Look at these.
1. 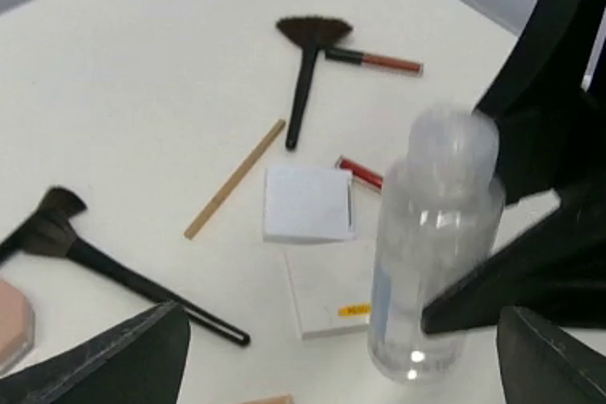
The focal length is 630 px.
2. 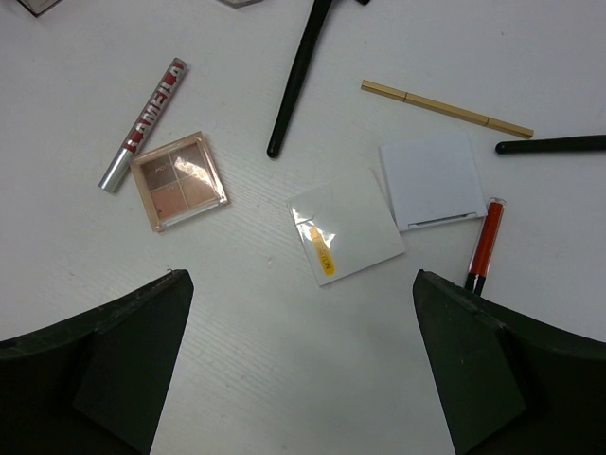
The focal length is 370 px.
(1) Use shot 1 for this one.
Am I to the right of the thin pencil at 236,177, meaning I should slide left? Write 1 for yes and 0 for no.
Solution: 1
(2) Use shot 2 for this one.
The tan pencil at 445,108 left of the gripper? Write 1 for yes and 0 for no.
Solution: 0
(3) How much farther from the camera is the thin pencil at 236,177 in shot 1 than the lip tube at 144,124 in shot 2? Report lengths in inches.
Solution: 8.7 in
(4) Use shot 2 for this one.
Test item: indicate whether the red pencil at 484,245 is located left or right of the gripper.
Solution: right
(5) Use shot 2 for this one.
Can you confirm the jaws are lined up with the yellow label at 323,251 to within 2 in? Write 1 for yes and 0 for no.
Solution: 0
